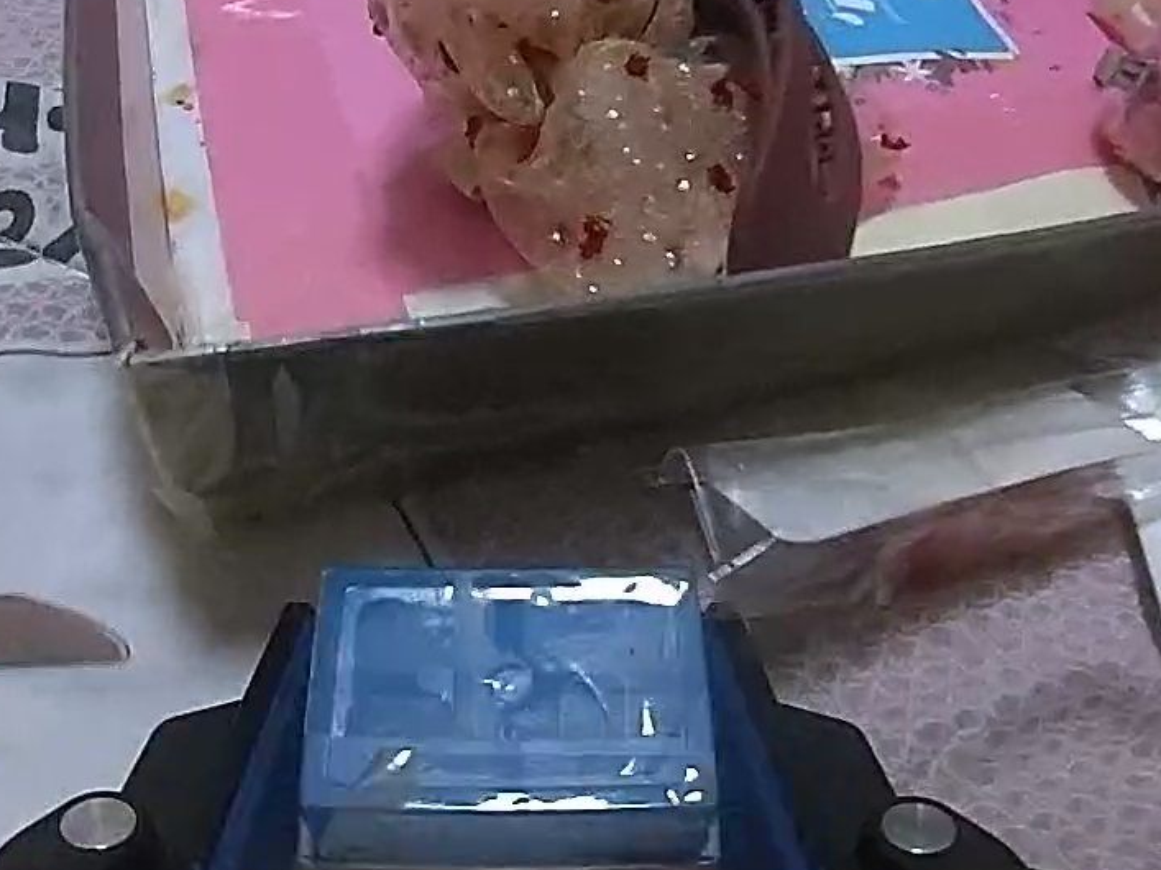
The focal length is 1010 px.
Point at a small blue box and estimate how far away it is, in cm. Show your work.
Pixel: (490, 719)
Opposite edges: (306, 719), (711, 719)
Size in pixels = 711 - 306 = 405 px
True size ≈ 4.1 cm
Depth = focal length · true size / size in pixels = 1010 · 4.1 / 405 = 10.2 cm
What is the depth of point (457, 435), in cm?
12.5
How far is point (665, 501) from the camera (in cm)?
13.8
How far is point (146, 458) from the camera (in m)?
0.137
